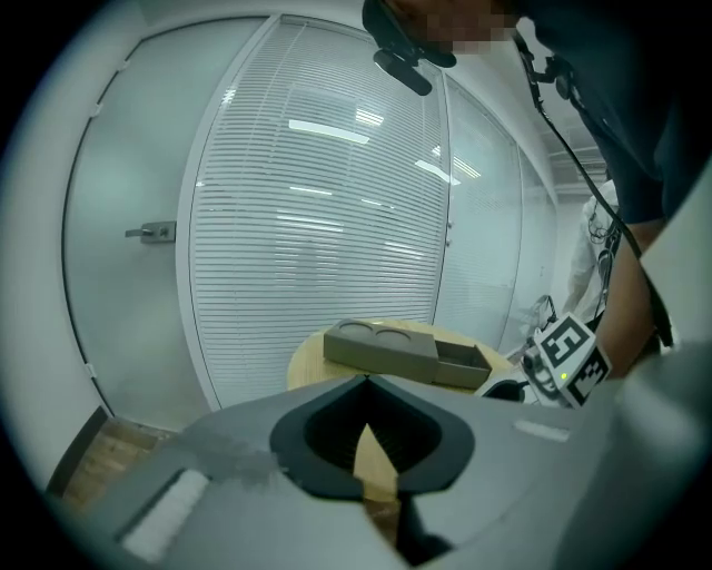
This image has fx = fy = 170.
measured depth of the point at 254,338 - 58 centimeters.
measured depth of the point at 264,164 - 48 centimeters.
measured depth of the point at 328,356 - 36 centimeters.
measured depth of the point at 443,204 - 78 centimeters.
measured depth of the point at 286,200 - 53 centimeters.
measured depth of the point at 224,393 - 55 centimeters.
